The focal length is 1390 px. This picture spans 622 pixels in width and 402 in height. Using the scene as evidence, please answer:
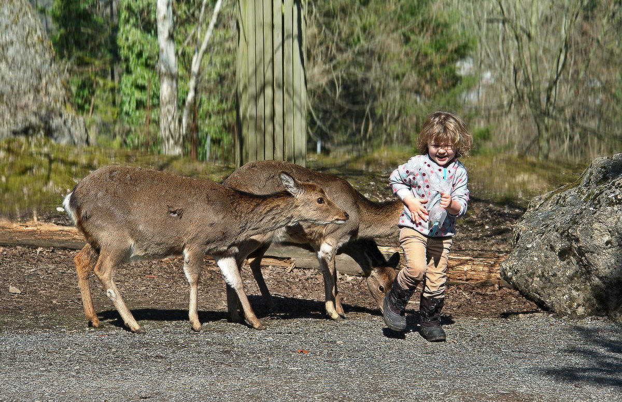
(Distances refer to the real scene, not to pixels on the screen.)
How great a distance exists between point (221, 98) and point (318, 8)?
4.61 m

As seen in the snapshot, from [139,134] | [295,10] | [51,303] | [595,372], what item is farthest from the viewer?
[139,134]

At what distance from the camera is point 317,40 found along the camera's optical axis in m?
42.2

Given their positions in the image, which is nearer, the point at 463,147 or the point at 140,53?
the point at 463,147

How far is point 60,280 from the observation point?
17.8 meters

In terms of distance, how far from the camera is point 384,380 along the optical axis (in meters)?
9.78

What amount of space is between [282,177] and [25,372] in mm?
5139

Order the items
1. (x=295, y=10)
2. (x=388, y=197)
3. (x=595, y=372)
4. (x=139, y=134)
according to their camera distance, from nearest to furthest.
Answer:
1. (x=595, y=372)
2. (x=295, y=10)
3. (x=388, y=197)
4. (x=139, y=134)

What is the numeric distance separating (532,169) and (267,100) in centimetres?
1052

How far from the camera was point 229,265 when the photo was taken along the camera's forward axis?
14.4 m

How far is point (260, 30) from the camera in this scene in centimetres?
1967

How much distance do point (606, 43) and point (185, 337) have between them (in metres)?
28.7

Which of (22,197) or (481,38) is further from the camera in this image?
(481,38)

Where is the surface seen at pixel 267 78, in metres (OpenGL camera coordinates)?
(-0.63, 1.75, -19.91)

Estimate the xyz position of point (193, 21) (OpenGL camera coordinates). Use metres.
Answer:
(-3.50, 5.36, -41.37)

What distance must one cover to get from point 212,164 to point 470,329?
45.6 feet

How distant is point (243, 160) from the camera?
799 inches

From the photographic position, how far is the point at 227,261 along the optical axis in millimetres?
14461

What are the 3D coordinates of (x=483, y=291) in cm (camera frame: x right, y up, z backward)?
(223, -117, -1797)

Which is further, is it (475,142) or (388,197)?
(475,142)

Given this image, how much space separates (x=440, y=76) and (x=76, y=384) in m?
35.7

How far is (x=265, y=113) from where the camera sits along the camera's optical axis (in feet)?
65.8

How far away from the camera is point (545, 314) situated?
14.1 meters
